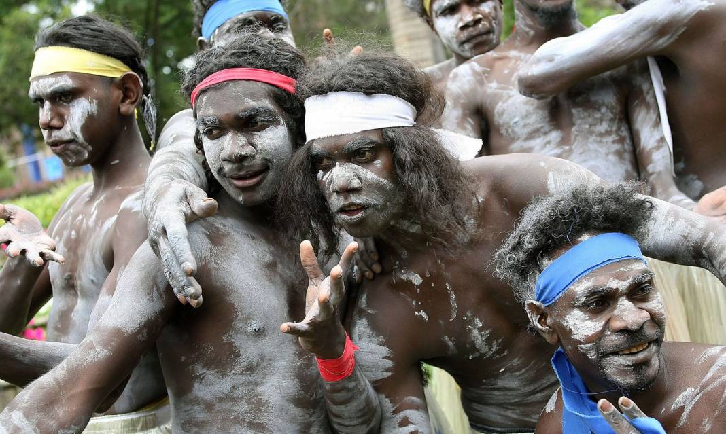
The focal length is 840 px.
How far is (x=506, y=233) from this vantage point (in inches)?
112

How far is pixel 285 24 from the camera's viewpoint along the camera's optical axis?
13.5 ft

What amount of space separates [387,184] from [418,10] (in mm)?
2037

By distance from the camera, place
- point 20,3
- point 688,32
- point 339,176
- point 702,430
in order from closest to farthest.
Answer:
point 702,430
point 339,176
point 688,32
point 20,3

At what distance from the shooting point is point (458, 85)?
12.4ft

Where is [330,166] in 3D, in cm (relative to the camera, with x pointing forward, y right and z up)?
(282, -11, 17)

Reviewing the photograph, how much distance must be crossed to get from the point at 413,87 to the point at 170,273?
3.54 ft

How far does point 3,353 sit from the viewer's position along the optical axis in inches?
106

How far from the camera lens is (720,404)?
7.47 feet

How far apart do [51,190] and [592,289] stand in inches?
432

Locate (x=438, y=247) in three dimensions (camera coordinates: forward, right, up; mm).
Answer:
(2922, 263, -106)

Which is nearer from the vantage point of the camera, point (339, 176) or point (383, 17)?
point (339, 176)

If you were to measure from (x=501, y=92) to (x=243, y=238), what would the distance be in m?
1.39

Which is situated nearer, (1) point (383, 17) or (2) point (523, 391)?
(2) point (523, 391)

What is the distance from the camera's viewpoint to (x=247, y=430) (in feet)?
9.18

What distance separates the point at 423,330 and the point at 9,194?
15426 mm

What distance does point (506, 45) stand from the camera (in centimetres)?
390

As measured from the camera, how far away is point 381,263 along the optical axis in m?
2.99

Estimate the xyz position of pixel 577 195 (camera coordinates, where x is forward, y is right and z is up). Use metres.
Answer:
(2.45, 0.62, 0.06)

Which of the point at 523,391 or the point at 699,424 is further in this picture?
the point at 523,391

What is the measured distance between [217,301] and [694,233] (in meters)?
1.53

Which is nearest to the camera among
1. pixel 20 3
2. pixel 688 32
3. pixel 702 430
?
pixel 702 430

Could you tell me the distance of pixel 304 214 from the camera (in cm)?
290
